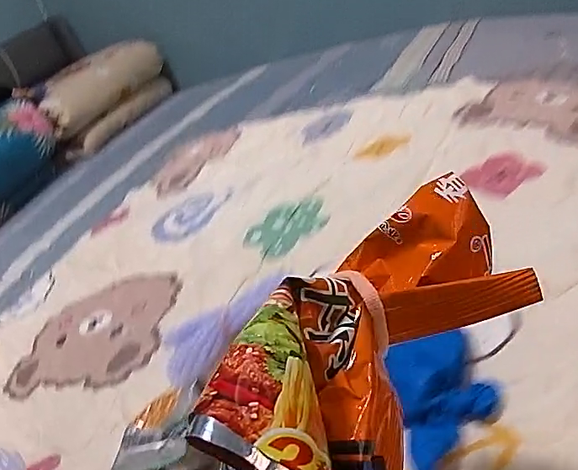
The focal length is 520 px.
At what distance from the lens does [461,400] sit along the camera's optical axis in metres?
0.267

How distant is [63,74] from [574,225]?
2002 millimetres

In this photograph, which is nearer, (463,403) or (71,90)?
(463,403)

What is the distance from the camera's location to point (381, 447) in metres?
0.118

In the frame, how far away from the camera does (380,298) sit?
0.471 ft

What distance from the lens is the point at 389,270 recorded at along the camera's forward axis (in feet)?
0.505

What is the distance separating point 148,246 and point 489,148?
436 mm

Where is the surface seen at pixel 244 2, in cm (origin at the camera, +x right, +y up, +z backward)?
(-18.3, 89.7, -183.6)

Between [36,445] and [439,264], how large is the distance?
424 millimetres

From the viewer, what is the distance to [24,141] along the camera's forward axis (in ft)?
4.912

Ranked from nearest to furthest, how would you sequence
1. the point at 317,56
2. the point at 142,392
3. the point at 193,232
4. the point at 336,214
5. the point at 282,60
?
the point at 142,392 < the point at 336,214 < the point at 193,232 < the point at 317,56 < the point at 282,60

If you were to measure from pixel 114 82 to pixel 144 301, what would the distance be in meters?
1.549

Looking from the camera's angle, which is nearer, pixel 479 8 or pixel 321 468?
pixel 321 468

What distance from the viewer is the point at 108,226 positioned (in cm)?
80.4

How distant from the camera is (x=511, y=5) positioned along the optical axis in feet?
4.623

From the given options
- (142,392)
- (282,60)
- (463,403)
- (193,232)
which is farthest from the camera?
(282,60)

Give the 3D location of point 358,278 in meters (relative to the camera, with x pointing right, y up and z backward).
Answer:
(0.019, -0.012, -0.141)

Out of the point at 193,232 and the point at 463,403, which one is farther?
the point at 193,232

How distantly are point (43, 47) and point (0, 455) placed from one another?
2.491 metres

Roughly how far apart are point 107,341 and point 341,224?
0.270 meters

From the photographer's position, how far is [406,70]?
1.145 metres

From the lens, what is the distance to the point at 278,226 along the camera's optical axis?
0.558 m

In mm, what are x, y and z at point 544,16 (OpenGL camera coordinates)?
(724, 690, -1313)
